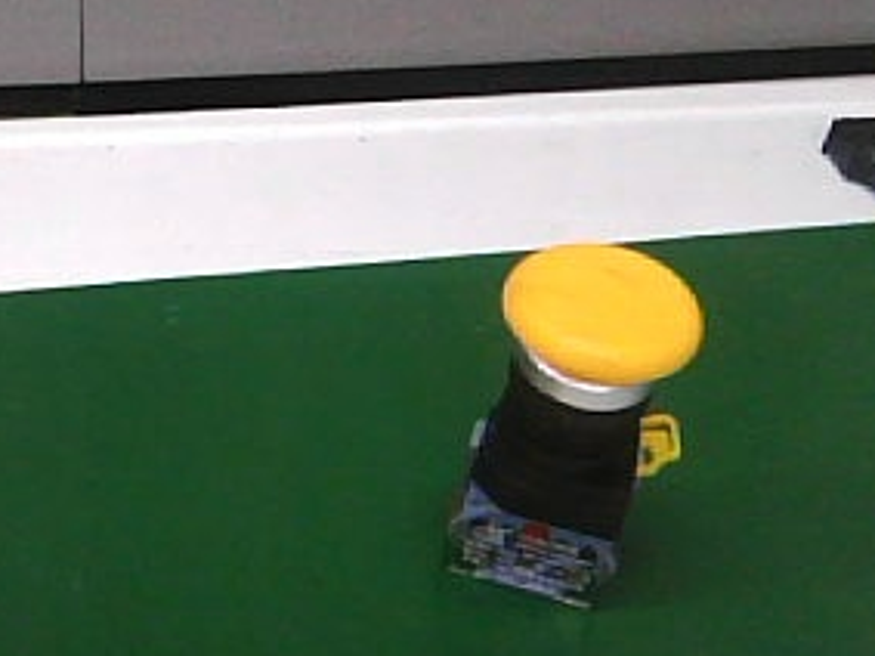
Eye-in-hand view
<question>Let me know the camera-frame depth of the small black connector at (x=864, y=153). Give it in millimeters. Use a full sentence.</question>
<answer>The camera sees the small black connector at (x=864, y=153) at a depth of 579mm.</answer>
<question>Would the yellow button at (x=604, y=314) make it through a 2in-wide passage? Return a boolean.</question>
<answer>True</answer>
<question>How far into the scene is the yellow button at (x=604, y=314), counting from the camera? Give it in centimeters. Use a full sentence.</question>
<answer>Relative to the camera, the yellow button at (x=604, y=314) sits at a depth of 29.5cm.</answer>
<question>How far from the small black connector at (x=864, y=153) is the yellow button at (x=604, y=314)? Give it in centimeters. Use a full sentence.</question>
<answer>Taking depth into account, the yellow button at (x=604, y=314) and the small black connector at (x=864, y=153) are 34.1cm apart.</answer>
